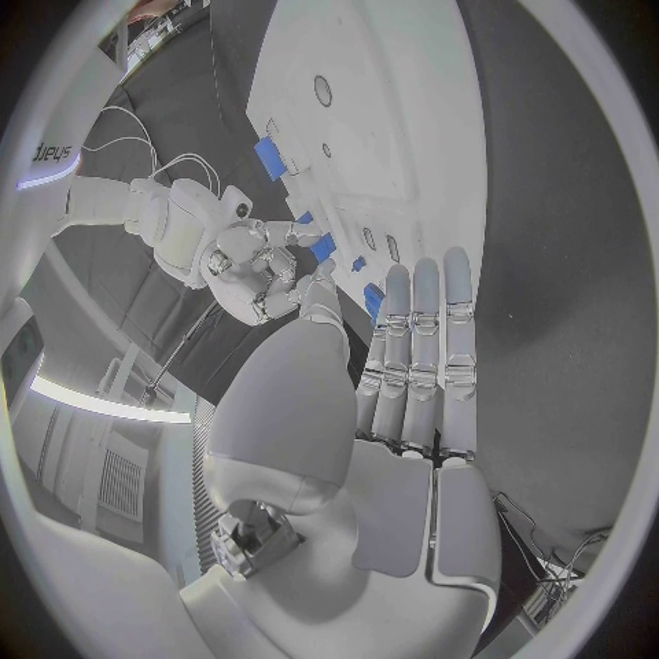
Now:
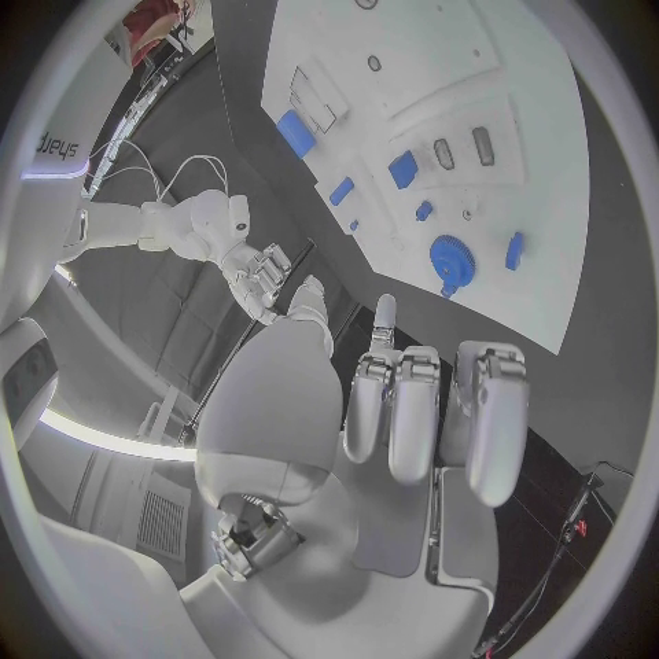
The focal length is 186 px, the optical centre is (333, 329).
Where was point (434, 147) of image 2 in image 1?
[363, 231]
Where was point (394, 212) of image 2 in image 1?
[341, 250]
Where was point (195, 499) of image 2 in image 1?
[151, 460]
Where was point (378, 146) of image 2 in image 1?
[330, 203]
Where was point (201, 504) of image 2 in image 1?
[158, 467]
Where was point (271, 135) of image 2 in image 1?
[254, 138]
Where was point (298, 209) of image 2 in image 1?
[273, 202]
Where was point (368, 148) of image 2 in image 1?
[324, 200]
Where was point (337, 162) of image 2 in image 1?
[302, 193]
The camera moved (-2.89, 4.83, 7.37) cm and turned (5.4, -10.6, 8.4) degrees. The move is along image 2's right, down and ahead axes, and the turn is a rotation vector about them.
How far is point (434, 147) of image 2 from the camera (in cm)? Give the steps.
Same point in image 1: (363, 231)
Lens distortion: too large to triangulate
Depth: about 11.3 cm
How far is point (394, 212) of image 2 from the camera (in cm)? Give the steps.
Same point in image 1: (341, 250)
Lens distortion: too large to triangulate
Depth: about 23.3 cm
